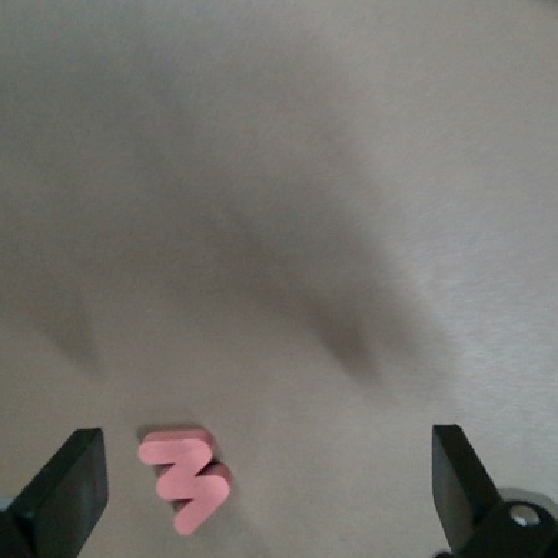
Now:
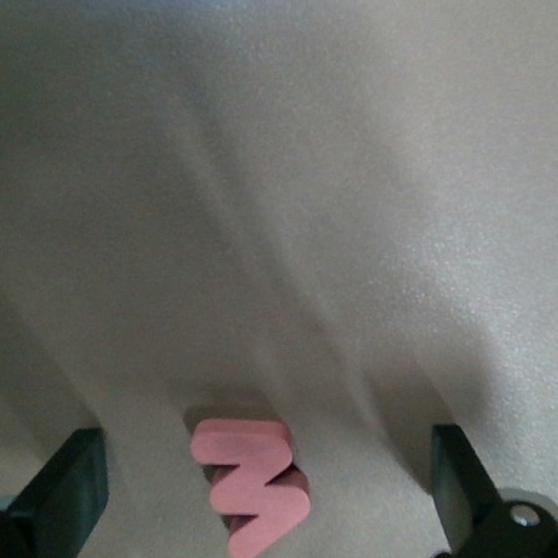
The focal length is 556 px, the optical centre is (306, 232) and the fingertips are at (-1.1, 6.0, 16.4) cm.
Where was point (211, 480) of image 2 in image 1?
[160, 477]
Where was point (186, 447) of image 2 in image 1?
[137, 453]
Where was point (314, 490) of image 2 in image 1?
[235, 477]
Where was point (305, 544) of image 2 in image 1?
[234, 519]
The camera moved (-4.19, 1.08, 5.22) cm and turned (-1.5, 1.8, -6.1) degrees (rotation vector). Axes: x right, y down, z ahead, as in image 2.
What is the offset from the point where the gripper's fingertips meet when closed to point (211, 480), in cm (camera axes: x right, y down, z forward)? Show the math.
Match in image 1: (160, 477)
Lens distortion: small
Without the rotation = (160, 477) rotated by (1.5, -1.8, 6.1) degrees = (118, 444)
Shift in x = 118 - 211 = -93 px
Pixels from centre = 118 - 306 = -188 px
Depth = (focal length * move right - pixels from centre * move ahead) / shift = (556 * (-4.19) - (-188) * 5.22) / (-93) = (-2329.64 - (-981.36)) / (-93) = -1348.28 / (-93) = 14.5 cm
Right of the camera = (x - centre x) * depth / focal length = (211 - 306) * 14.5 / 556 = -2.5 cm
Down from the camera = (y - centre y) * depth / focal length = (480 - 232) * 14.5 / 556 = 6.5 cm
Offset = (right, down, depth) - fingertips = (-2.5, 6.5, 14.5) - (-1.1, 6.0, 16.4) = (-1.4, 0.5, -1.9) cm
Is that point where the fingertips would close? yes
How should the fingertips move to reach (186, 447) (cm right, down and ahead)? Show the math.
Match in image 1: (137, 453)
Lens distortion: small
Without the rotation = (137, 453) rotated by (1.5, -1.8, 6.1) degrees = (98, 419)
Shift in x = 98 - 186 = -88 px
Pixels from centre = 98 - 306 = -208 px
Depth = (focal length * move right - pixels from centre * move ahead) / shift = (556 * (-4.19) - (-208) * 5.22) / (-88) = (-2329.64 - (-1085.76)) / (-88) = -1243.88 / (-88) = 14.1 cm
Right of the camera = (x - centre x) * depth / focal length = (186 - 306) * 14.1 / 556 = -3.0 cm
Down from the camera = (y - centre y) * depth / focal length = (447 - 232) * 14.1 / 556 = 5.5 cm
Offset = (right, down, depth) - fingertips = (-3.0, 5.5, 14.1) - (-1.1, 6.0, 16.4) = (-1.9, -0.5, -2.3) cm
Is that point where the fingertips would close? yes
